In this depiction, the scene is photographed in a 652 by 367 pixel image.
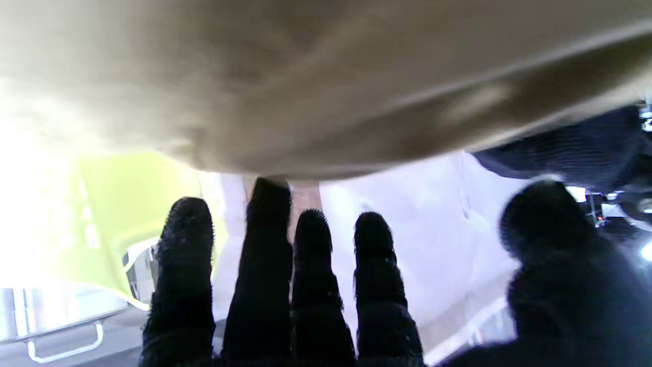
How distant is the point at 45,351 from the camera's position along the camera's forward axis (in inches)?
14.89

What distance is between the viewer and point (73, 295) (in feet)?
1.319

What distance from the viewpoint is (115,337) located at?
411mm

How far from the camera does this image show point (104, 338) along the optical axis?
0.407 meters

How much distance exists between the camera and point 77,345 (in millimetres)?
393

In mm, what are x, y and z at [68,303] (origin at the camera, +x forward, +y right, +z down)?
(398, -363, 168)

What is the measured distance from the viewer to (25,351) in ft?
1.216

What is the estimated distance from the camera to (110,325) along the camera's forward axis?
412 mm

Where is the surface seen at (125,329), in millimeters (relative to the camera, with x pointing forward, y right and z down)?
(418, -293, 215)

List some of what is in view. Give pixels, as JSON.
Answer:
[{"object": "white pillow", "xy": [423, 244]}]

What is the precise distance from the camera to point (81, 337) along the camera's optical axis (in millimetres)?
397
